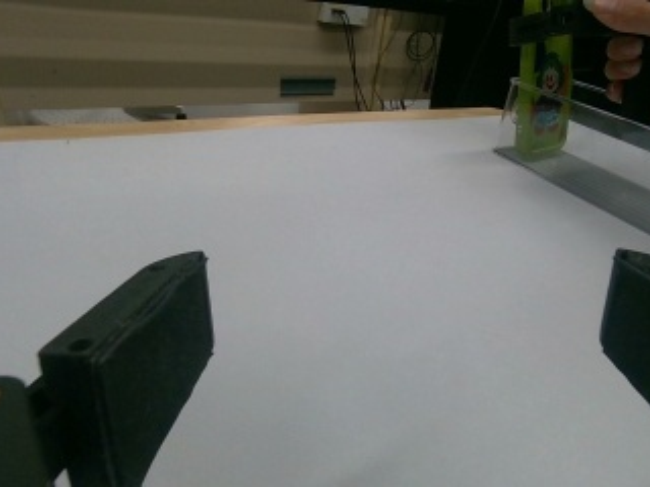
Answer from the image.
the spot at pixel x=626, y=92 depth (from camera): 357 mm
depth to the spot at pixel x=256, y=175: 343 mm
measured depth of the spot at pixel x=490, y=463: 154 mm
